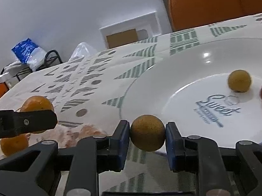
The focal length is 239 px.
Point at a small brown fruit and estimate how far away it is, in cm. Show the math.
Location: (147, 132)
Endpoints: (147, 114), (147, 151)
Apparent size = 151 - 114 = 37 px
True size ≈ 2.1 cm
Distance = focal length * true size / apparent size = 239 * 2.1 / 37 = 13.6 cm
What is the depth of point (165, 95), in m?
0.29
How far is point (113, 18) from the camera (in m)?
1.79
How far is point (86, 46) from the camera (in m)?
1.77
